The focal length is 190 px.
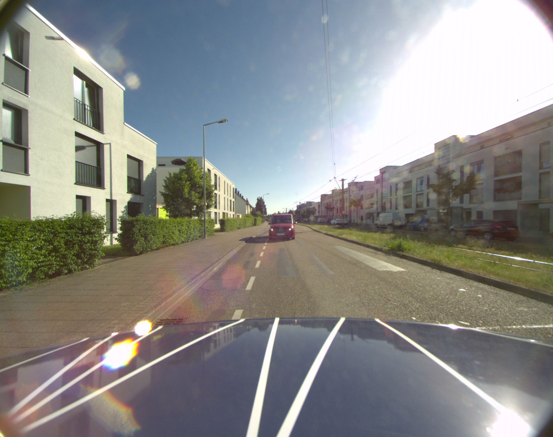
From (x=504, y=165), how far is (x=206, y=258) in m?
33.4

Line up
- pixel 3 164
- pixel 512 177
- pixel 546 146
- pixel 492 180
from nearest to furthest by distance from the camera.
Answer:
pixel 3 164 → pixel 546 146 → pixel 512 177 → pixel 492 180

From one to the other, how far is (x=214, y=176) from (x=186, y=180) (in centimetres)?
1463

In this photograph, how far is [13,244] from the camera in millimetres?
3908

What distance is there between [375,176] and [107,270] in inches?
2206

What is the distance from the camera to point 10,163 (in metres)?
6.57

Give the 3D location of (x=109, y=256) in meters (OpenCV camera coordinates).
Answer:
(-6.65, 1.40, 7.67)

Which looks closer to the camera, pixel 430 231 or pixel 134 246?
pixel 134 246

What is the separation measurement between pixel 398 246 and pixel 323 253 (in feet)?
9.98

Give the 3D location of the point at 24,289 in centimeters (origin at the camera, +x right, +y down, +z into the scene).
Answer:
(-537, 145, 412)

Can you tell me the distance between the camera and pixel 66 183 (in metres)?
8.25

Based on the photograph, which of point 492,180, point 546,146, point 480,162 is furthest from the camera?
point 480,162

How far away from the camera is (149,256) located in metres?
8.14

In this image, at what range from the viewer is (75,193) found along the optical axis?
861 centimetres

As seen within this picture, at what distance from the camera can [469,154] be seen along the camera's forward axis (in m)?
25.2

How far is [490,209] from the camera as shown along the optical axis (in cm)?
2277

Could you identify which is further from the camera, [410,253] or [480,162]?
[480,162]

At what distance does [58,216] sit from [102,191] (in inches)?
95.7

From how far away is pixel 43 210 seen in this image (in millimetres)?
7447

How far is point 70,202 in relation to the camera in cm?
841

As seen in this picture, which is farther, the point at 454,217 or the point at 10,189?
the point at 454,217

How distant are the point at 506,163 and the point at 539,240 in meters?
13.6

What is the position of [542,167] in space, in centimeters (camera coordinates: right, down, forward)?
(2533, -504, 1856)
